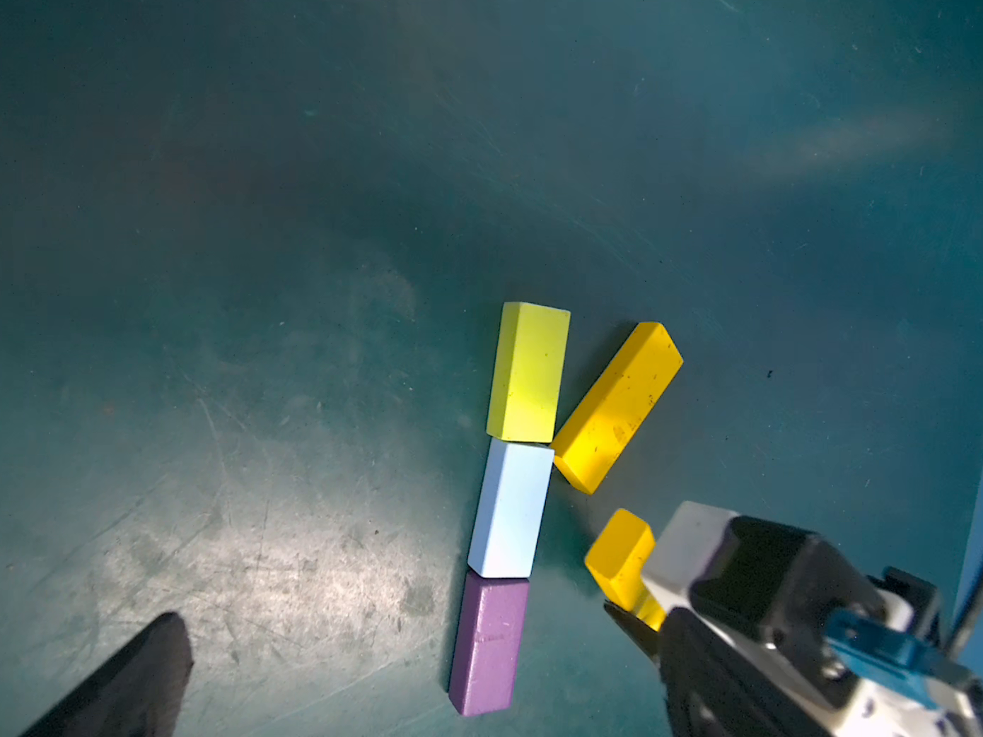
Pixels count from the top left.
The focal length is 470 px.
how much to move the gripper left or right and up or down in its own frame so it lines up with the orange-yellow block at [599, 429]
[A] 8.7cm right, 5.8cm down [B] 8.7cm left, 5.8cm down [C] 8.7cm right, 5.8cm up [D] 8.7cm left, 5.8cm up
[A]
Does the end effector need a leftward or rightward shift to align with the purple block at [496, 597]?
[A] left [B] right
[B]
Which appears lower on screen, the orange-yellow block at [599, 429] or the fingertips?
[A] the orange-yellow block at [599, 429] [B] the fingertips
[B]
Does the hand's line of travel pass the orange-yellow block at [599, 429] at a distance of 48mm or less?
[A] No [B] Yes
[A]
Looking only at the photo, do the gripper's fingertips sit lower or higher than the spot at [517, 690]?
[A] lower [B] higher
[B]
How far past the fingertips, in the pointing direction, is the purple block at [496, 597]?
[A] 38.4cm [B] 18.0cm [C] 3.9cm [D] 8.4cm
[D]
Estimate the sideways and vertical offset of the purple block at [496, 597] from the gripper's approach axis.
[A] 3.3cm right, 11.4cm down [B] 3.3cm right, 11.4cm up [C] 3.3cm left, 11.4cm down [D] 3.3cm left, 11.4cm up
[A]
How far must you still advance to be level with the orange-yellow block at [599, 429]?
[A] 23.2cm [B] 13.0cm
[B]
